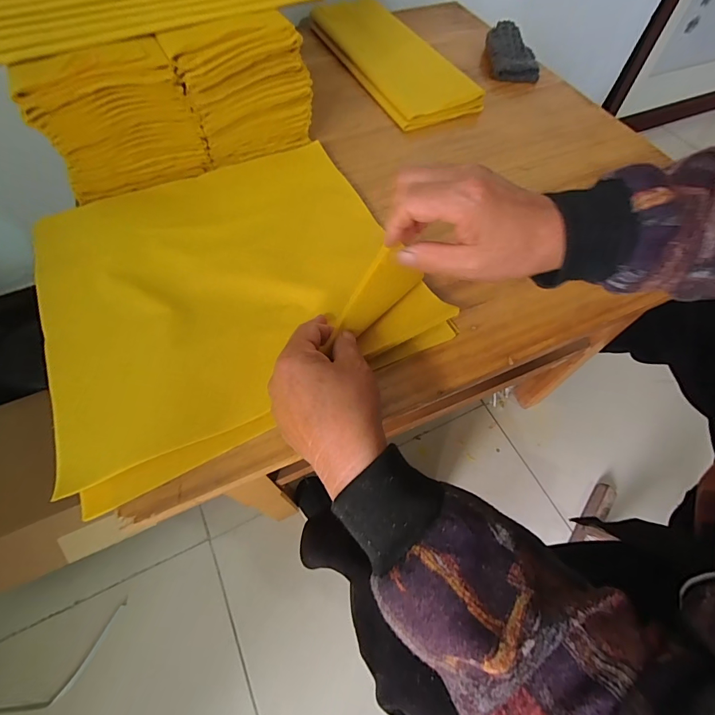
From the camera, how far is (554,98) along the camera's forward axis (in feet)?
1.73

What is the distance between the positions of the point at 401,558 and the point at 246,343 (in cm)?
20.4

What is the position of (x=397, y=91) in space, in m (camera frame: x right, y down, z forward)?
(0.054, -0.357, 0.502)

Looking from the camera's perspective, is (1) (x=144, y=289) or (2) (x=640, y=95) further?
(2) (x=640, y=95)

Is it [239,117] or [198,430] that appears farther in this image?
[239,117]

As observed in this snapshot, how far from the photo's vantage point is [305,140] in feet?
1.47

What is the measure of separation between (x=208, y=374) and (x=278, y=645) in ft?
1.77

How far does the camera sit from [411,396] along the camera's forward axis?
30.5 centimetres

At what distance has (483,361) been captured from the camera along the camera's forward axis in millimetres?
324

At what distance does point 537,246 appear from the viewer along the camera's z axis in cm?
24.1

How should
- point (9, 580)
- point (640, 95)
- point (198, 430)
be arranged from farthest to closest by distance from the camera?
point (640, 95) → point (9, 580) → point (198, 430)

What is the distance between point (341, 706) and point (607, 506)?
0.56 m

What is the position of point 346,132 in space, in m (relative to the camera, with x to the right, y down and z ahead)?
(-0.014, -0.289, 0.481)

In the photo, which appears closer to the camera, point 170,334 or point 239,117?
point 170,334

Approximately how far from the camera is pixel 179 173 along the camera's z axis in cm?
41.3

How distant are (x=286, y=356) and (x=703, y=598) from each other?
0.850 feet

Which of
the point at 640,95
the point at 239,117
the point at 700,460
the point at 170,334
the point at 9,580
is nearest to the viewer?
the point at 170,334

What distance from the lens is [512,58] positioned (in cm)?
53.3

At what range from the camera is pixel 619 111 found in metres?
1.18

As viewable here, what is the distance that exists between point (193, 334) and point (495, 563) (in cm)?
27.2

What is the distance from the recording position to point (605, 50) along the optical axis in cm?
101.7

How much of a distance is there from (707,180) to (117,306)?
0.44 m

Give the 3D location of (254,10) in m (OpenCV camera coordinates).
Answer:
(-0.102, -0.342, 0.369)
